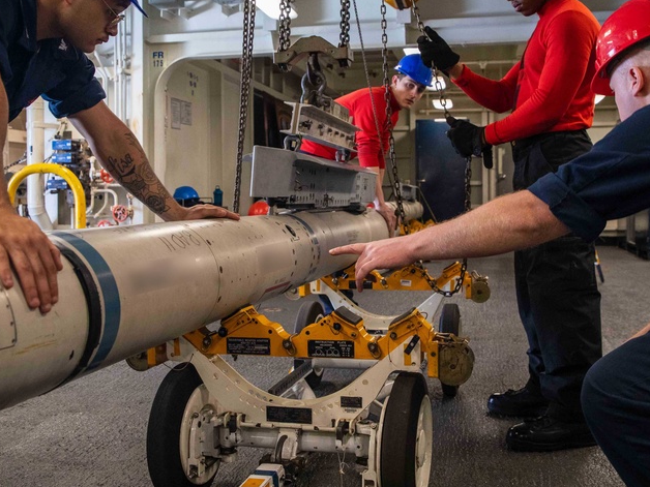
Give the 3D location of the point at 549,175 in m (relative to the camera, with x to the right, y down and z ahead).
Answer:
(0.42, -0.13, 1.18)

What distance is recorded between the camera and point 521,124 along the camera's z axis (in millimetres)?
2290

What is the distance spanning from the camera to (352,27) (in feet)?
20.2

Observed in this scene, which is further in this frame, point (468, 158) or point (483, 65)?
point (483, 65)

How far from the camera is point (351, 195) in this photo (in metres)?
2.79

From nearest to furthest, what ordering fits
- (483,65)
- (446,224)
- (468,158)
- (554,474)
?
(446,224), (554,474), (468,158), (483,65)

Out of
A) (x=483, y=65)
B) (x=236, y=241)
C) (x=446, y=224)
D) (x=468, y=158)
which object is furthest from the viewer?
(x=483, y=65)

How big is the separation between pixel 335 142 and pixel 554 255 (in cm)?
88

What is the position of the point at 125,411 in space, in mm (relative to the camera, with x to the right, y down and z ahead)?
(-828, 692, 2669)

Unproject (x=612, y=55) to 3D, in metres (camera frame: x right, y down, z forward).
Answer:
(0.65, -0.43, 1.39)

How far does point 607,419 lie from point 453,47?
22.0 feet

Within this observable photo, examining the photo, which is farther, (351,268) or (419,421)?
(351,268)

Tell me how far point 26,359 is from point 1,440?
5.53 ft

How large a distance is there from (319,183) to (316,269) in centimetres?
41

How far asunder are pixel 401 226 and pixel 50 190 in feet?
12.9

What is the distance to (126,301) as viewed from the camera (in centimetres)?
115

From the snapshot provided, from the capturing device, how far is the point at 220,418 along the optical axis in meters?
1.79

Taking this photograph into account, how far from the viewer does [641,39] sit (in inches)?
52.8

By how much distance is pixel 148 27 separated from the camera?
6.41m

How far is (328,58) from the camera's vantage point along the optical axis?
201cm

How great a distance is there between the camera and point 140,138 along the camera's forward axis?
639 centimetres

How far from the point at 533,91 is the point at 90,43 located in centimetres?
160

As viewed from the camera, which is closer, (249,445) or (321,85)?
(249,445)
